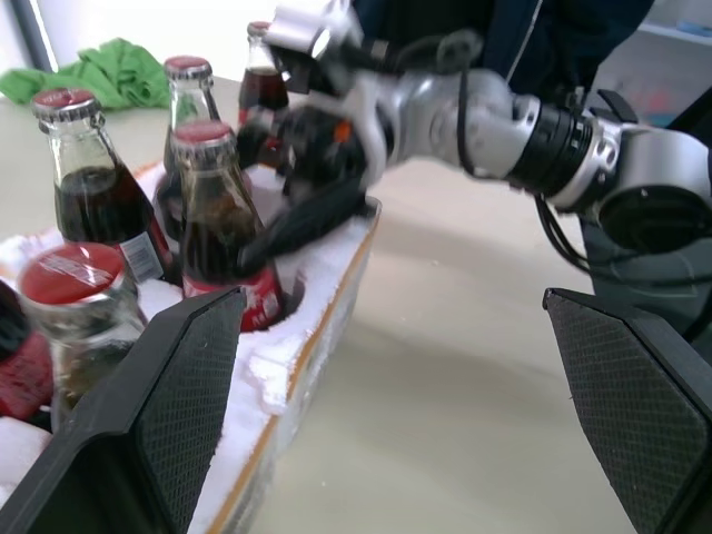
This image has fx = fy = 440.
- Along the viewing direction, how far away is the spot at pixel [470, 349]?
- 353 mm.
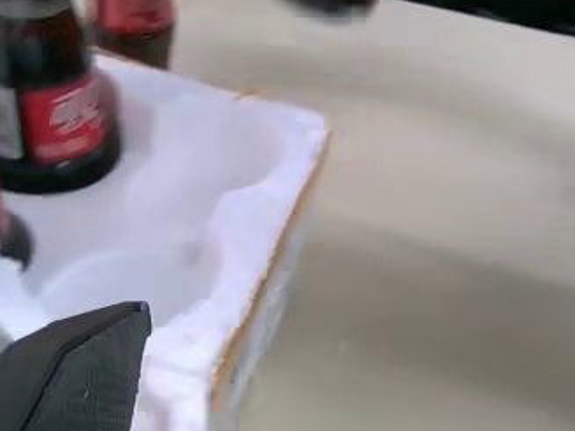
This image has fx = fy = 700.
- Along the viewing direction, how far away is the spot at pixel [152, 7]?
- 431 mm.
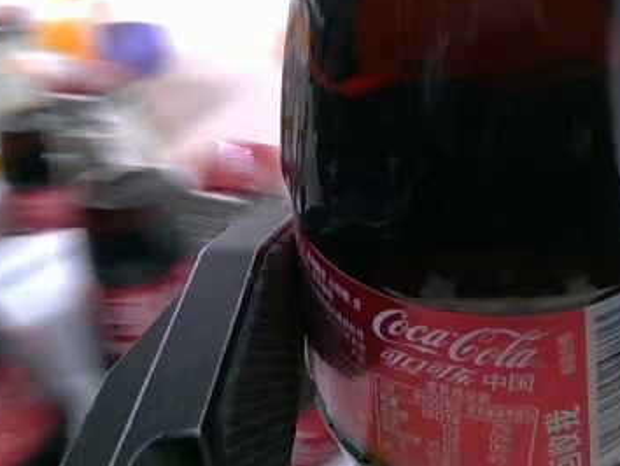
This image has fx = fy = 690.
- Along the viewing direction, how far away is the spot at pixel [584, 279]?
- 63 mm.
